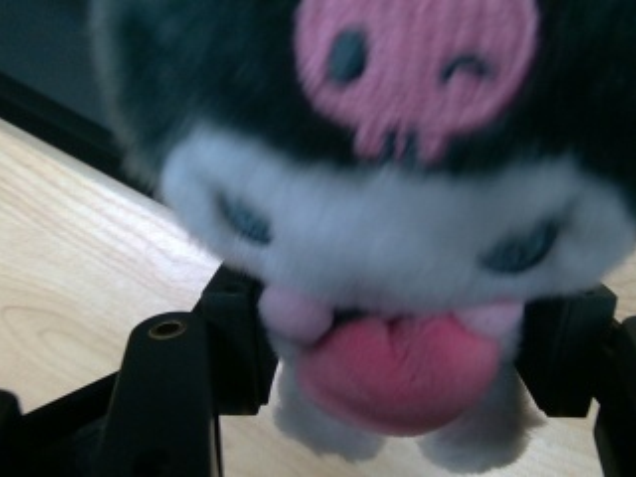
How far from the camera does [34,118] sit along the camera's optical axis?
0.659 ft

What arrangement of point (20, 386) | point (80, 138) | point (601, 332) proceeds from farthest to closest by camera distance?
point (20, 386) → point (80, 138) → point (601, 332)

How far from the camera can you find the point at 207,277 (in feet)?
0.639

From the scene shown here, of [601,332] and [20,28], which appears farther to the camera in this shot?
[20,28]

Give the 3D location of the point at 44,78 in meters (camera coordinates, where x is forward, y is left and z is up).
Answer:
(0.199, 0.120, 0.070)

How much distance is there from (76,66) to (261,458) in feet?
0.631

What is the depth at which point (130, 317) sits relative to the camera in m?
0.204

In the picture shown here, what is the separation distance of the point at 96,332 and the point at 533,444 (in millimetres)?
201

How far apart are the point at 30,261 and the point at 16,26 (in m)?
0.104

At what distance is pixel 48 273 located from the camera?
209 millimetres

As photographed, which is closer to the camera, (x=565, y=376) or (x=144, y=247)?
(x=565, y=376)

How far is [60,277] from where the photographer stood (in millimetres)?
209

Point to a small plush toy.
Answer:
(410, 199)

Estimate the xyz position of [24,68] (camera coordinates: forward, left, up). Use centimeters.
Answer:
(20.0, 12.9, 7.5)

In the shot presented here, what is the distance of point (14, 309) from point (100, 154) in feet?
0.285

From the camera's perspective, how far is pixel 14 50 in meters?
0.200

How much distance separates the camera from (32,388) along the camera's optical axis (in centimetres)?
21.7

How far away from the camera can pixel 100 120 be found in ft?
0.644
